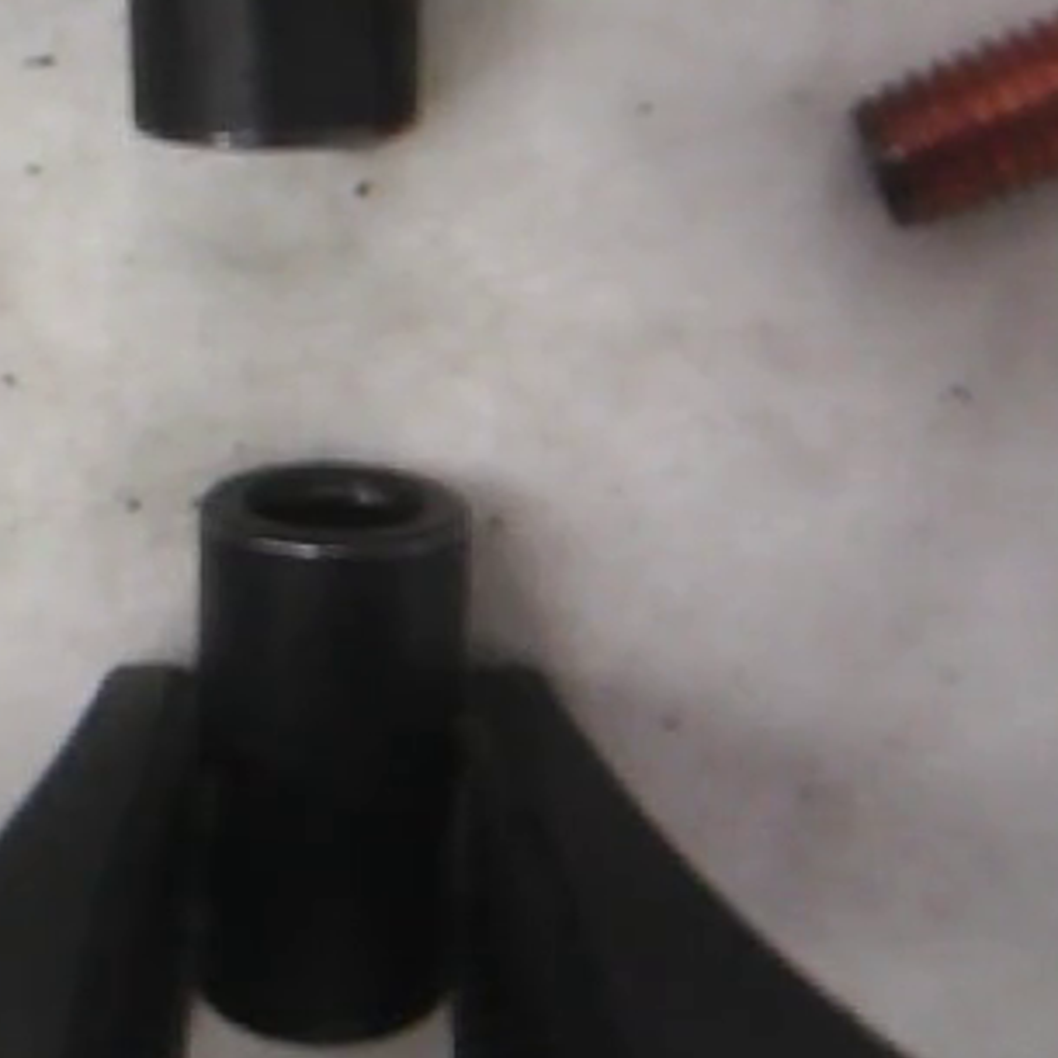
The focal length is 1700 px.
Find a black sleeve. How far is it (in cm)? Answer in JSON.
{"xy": [334, 556], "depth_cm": 10.3}
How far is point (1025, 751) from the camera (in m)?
0.115
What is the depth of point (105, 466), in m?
0.120
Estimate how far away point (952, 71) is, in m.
0.102
